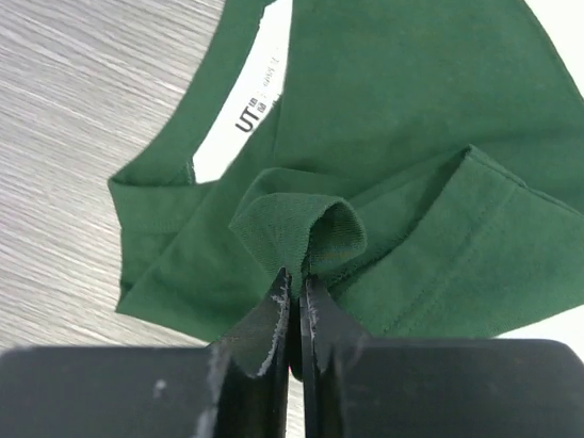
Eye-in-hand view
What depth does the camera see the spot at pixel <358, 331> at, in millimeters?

91 mm

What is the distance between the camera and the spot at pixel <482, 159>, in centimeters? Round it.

22 cm

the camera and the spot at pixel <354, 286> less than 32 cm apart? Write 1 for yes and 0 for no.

1

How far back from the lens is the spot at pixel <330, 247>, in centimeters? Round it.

17 cm

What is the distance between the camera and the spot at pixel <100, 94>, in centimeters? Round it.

25 cm

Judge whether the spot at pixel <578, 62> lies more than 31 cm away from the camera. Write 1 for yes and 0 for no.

0

